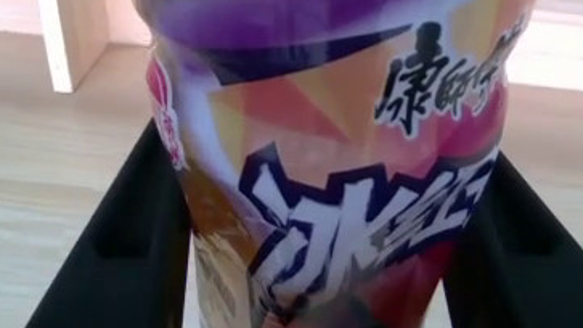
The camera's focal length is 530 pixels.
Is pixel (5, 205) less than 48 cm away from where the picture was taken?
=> Yes
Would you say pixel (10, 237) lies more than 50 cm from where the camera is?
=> No
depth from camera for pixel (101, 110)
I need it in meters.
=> 0.422 m
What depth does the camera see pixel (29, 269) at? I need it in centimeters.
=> 30.3 cm
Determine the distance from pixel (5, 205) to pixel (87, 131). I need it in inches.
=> 3.4 in
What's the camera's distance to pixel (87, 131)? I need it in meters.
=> 0.400 m
